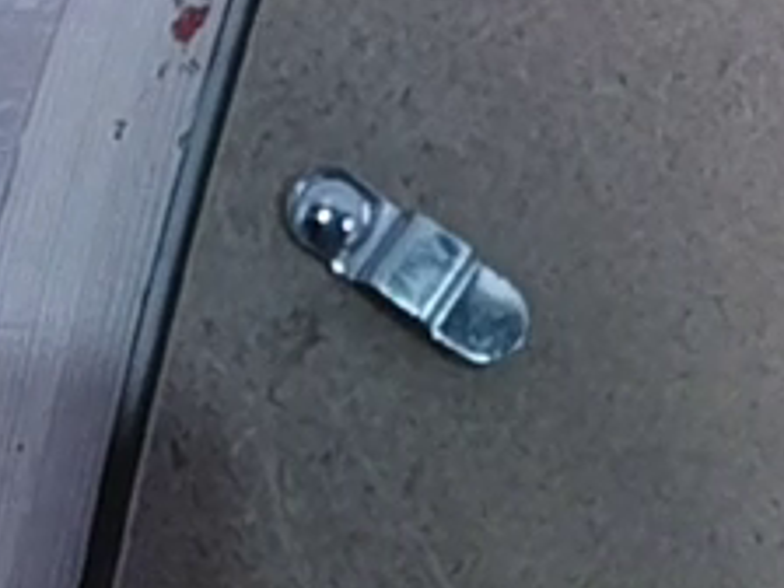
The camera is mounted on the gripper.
Q1. gripper aperture needed for the small metal clip @ (414, 264) in mm? No need to be exact. Spell it out.
A1. eleven millimetres

Q2. What's the span of the small metal clip @ (414, 264) along its longest direction in mm? No need to be exact. Spell it out.
A2. thirty-two millimetres

